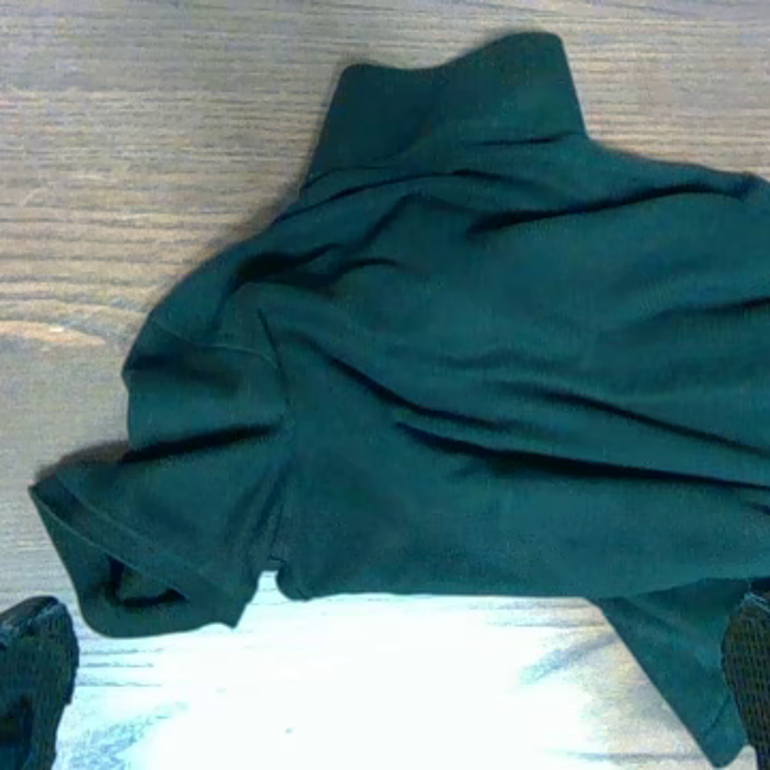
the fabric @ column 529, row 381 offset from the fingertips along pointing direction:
0.28 m
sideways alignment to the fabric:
right: 0.07 m
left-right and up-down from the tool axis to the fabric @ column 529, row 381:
right: 0.07 m; down: 0.10 m
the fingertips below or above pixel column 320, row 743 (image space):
above
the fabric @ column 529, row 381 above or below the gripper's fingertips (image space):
above
